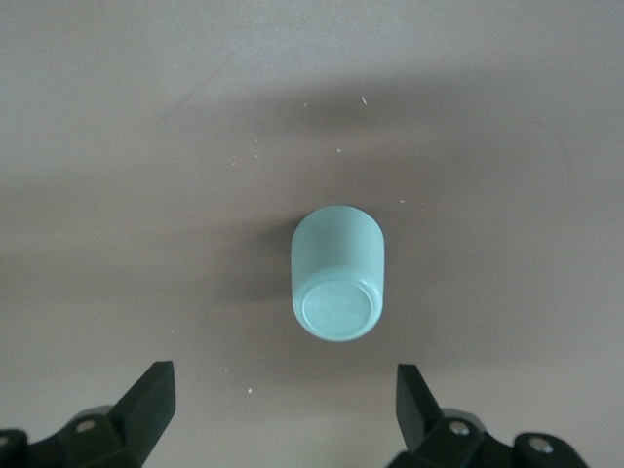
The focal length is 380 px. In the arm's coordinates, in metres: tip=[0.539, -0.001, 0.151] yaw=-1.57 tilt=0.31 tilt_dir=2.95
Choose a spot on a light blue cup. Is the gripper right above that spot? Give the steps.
Light blue cup: pixel (336, 258)
Spot straight below the gripper: (302, 286)
Offset right in the picture ≈ 0.021 m
Offset up in the picture ≈ 0.011 m
Picture right, in the arm's axes = (cos(yaw), sin(yaw)) = (cos(-1.57), sin(-1.57)) = (0.001, -1.000)
Picture up, in the arm's axes = (-sin(yaw), cos(yaw)) = (1.000, 0.001)
Move = offset right × picture right + offset up × picture up = 0.021 × (0.001, -1.000) + 0.011 × (1.000, 0.001) = (0.011, -0.021) m
Goal = tip + move = (0.539, -0.001) + (0.011, -0.021) = (0.550, -0.022) m
Distance to move = √(0.011² + (-0.021)²) = 0.024 m
Lined up (within 0.02 m)? 0.024 ≥ 0.02, so no
